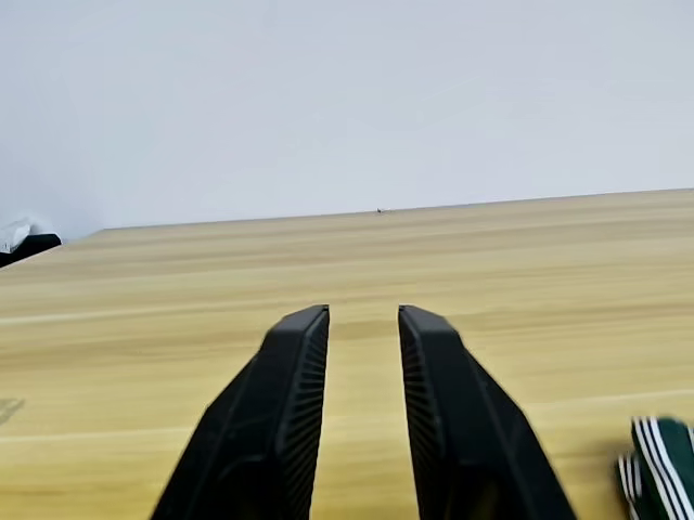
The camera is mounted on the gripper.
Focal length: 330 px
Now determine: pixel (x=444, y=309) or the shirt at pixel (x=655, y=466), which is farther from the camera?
It would be pixel (x=444, y=309).
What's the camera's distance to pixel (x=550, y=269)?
It's 40.7cm away.
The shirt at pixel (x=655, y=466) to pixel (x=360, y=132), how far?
I'd say 59.9cm.
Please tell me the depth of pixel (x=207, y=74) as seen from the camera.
Roughly 55.6cm.
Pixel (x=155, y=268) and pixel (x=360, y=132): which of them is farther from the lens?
Pixel (x=360, y=132) is farther.
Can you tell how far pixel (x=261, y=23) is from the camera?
Around 52.9cm.
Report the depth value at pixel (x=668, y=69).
Roughly 57.9cm from the viewpoint.
